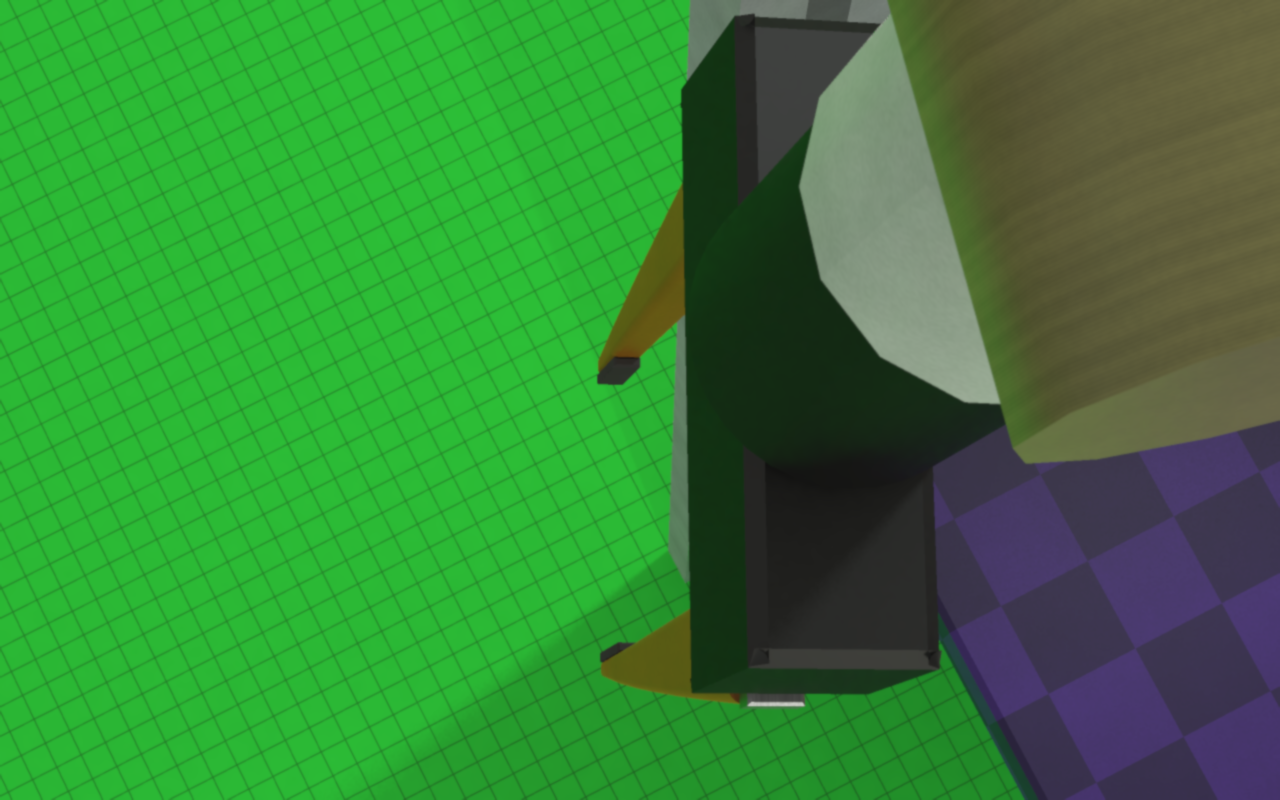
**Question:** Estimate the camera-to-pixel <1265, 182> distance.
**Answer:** Its depth is about 9.5 inches.

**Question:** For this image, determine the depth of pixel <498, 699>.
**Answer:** That's 60.8 inches.

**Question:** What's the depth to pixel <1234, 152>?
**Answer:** 9.5 inches or so.

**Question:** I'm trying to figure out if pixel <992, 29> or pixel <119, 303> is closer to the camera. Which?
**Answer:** Looks like pixel <992, 29>.

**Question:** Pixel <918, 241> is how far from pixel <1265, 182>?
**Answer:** 2.7 inches or so.

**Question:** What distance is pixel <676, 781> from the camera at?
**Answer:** I'd estimate 60.4 inches.

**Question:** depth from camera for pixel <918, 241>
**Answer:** The camera is 12.1 inches from pixel <918, 241>.

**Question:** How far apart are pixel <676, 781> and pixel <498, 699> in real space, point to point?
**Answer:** The distance is about 4.1 inches.

